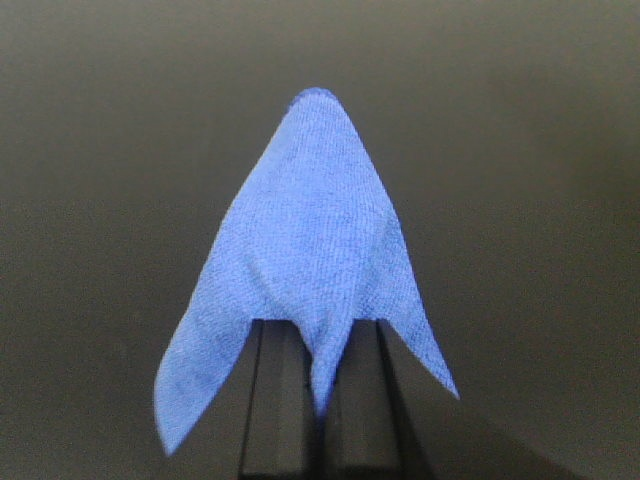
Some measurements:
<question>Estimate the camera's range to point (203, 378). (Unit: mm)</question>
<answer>143 mm.</answer>
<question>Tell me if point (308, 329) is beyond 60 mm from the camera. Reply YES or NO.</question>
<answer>YES.</answer>
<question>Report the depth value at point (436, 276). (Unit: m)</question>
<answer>0.279 m.</answer>
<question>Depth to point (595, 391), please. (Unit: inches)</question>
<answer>9.6 in.</answer>
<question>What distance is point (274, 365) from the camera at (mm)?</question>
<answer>95 mm.</answer>
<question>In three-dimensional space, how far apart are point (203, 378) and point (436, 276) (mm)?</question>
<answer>169 mm.</answer>
